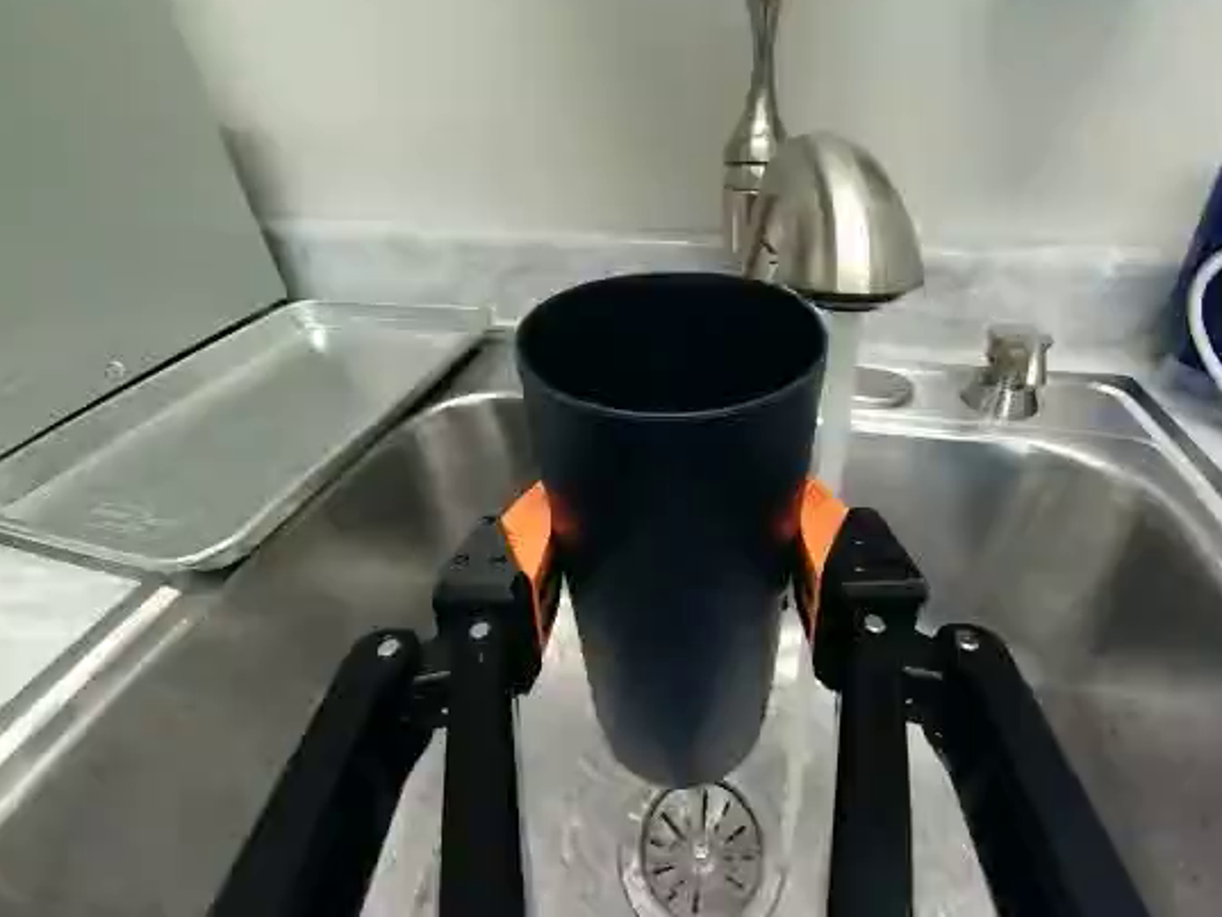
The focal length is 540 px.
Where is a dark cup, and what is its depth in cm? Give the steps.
Pixel: (674, 383)
Edges: (671, 274), (671, 786)
Size in pixels = 786 - 274 = 512 px
Real size ~ 16.8 cm
Distance = focal length * real size / size in pixels = 540 * 16.8 / 512 = 17.7 cm
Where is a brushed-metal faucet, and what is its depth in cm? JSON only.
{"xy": [815, 217], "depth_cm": 19.3}
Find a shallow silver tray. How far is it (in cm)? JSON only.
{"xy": [167, 478], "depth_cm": 37.0}
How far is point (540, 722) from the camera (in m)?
0.42
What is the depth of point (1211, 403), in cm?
38.3
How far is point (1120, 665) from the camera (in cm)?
31.7
